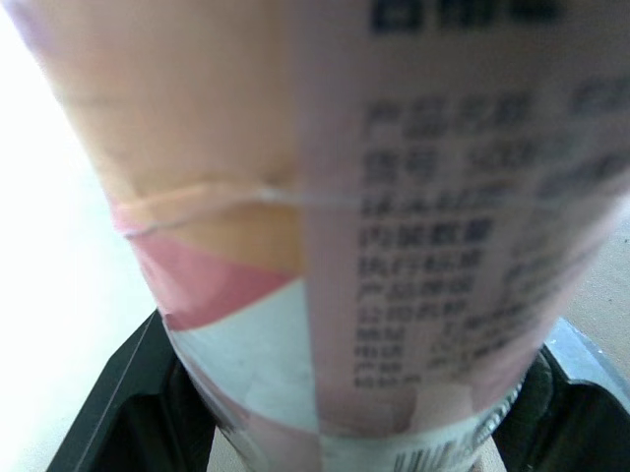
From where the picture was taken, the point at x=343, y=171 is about 4 cm away.
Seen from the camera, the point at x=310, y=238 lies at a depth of 4 cm.
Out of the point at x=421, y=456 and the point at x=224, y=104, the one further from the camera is the point at x=421, y=456.
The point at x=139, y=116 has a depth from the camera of 4 cm.
